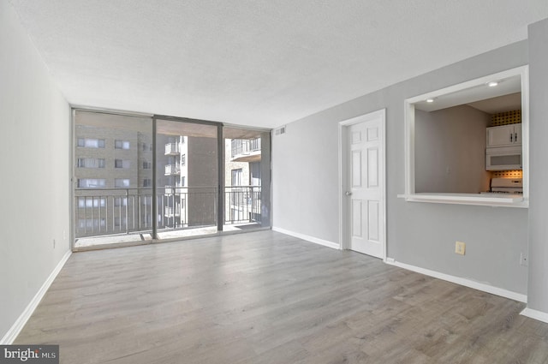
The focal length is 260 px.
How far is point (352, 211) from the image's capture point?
175 inches

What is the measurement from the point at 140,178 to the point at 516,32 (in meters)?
5.61

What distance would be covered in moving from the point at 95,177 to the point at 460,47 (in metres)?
5.68

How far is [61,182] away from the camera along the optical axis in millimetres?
3721

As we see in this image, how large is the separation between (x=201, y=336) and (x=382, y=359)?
1254 mm

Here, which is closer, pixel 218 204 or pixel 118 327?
pixel 118 327

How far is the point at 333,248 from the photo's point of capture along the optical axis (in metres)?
4.55

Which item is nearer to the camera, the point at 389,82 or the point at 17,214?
the point at 17,214

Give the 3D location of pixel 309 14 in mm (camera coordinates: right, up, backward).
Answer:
(282, 1324, -2100)

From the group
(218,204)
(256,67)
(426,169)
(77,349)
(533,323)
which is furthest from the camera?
(218,204)

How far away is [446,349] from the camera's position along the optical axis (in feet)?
5.87

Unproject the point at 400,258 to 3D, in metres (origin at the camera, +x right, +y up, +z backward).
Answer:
(1.69, -1.02, -3.54)

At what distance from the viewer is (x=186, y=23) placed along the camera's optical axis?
2.20 metres

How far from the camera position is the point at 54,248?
3.29 m

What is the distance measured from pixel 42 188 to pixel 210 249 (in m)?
2.45

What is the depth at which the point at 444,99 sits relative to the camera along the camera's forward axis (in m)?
3.24

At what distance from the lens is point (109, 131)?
488 cm

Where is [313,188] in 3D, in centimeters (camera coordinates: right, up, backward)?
(77, -13, -514)

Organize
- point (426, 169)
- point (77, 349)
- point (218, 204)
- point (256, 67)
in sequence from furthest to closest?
1. point (218, 204)
2. point (426, 169)
3. point (256, 67)
4. point (77, 349)

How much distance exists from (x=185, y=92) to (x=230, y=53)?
1426 mm

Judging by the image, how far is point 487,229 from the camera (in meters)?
2.73

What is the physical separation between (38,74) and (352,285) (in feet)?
13.0

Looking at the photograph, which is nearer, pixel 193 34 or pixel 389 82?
pixel 193 34
